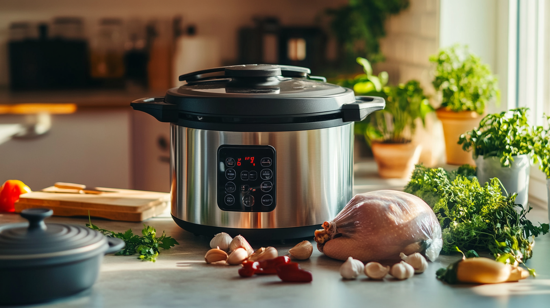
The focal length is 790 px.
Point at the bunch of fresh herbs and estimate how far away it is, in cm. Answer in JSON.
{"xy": [139, 242], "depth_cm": 115.1}
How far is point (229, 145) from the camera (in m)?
1.128
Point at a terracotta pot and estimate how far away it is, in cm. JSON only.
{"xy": [454, 132], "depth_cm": 167.6}
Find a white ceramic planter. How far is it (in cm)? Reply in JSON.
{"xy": [507, 175], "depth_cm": 128.7}
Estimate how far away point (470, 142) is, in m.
1.342
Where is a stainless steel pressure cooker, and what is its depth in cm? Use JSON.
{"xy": [258, 150], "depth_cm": 112.6}
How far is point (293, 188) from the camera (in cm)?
113.9
